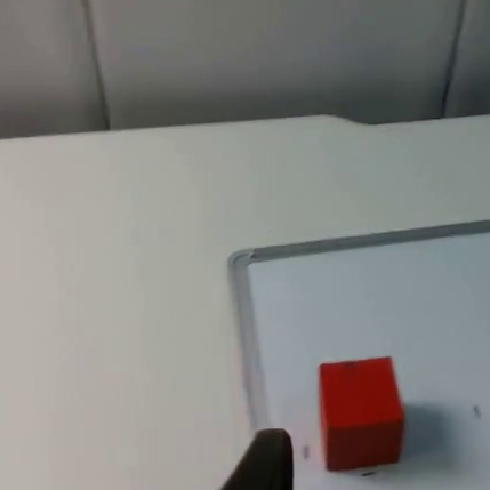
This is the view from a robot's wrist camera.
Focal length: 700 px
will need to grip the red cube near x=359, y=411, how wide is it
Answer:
52 millimetres
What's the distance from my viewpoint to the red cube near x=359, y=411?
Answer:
431 millimetres
